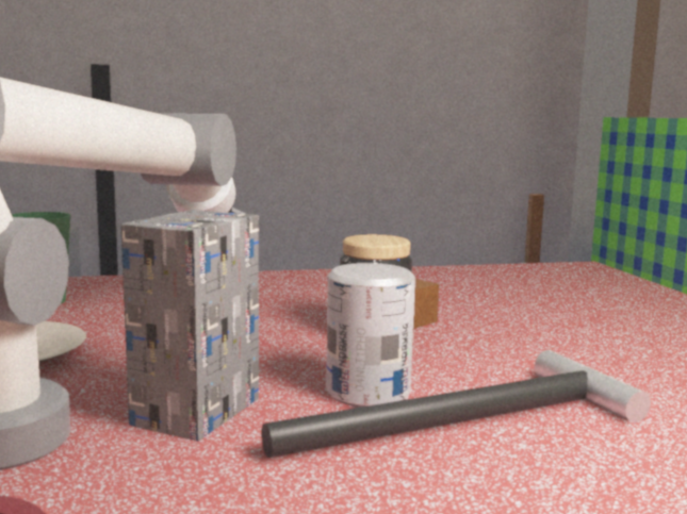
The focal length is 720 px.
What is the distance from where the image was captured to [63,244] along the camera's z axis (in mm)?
518

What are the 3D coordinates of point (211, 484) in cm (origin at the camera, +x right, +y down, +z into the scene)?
(-8.7, 15.0, 47.4)

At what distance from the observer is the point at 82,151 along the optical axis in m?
0.542

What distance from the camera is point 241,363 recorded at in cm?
58.2

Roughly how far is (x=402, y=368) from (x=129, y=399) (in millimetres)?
221

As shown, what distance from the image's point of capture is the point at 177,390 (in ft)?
1.748

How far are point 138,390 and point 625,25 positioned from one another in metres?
1.458

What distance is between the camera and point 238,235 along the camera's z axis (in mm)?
559

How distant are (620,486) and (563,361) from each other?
0.179m

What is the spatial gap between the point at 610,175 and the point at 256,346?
0.805 m

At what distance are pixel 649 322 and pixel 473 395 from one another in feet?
1.316

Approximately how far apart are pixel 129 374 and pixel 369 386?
19.2 centimetres

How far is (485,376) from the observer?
685mm

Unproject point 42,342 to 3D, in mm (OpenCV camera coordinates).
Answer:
(-314, 89, 741)

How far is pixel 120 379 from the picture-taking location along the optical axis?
655mm

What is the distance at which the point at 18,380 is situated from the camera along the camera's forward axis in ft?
1.635

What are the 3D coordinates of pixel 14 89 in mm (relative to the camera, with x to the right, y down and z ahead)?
(-219, -111, 473)

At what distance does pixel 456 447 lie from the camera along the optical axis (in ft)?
1.761
